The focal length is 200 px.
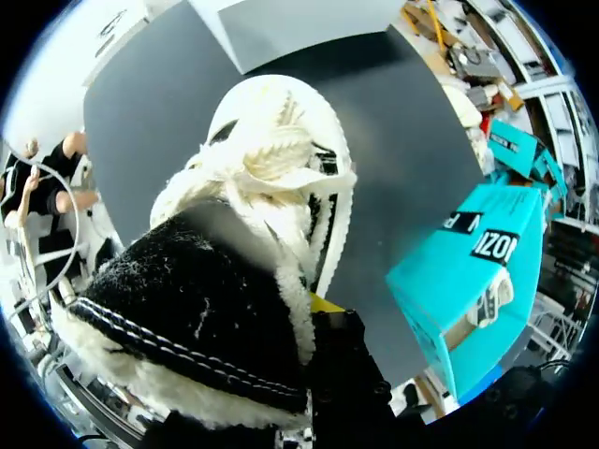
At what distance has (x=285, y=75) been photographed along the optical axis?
9.32 inches

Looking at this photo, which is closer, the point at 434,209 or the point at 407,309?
the point at 407,309

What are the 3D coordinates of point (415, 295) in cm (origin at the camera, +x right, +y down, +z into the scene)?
(15.1, 9.6, 21.6)

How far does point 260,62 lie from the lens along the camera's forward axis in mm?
223

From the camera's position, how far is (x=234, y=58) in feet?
0.648

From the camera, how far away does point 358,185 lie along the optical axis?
268mm

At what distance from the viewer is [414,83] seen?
241 millimetres

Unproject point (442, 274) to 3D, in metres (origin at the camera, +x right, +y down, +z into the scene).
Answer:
(0.188, 0.069, 0.205)

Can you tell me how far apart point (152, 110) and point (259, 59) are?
0.670ft

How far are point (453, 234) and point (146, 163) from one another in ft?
1.672

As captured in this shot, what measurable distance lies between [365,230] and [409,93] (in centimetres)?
24.9

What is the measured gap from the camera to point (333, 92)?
0.800ft

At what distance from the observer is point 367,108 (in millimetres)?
249

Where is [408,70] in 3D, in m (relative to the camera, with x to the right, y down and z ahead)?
(0.194, -0.270, 0.236)

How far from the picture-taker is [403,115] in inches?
9.90

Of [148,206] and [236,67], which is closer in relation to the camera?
[236,67]

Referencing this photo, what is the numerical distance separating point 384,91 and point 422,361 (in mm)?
601

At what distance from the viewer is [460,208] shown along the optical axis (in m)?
0.270

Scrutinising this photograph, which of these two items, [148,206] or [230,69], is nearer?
[230,69]

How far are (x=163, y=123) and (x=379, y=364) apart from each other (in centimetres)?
62.6

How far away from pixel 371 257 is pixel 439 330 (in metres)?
0.155
